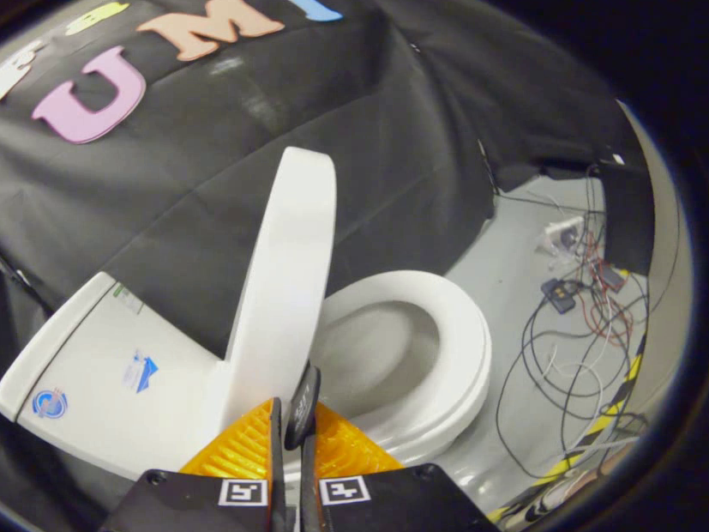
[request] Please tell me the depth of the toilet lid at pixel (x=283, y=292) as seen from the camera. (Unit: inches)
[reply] 4.6 inches
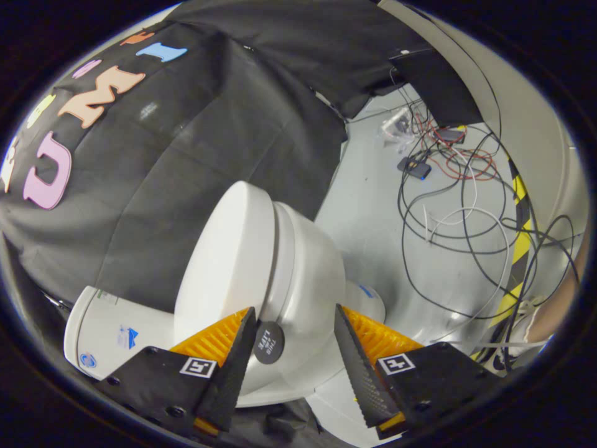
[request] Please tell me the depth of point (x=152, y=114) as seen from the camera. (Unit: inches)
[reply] 19.4 inches
